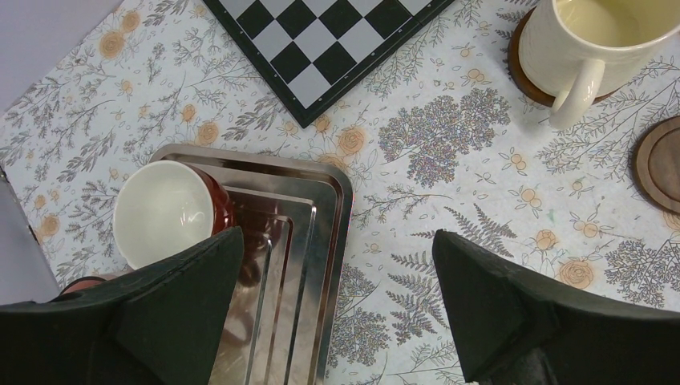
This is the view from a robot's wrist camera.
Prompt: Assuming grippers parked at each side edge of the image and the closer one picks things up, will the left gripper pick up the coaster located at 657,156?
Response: No

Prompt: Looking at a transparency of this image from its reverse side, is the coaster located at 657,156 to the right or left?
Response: Left

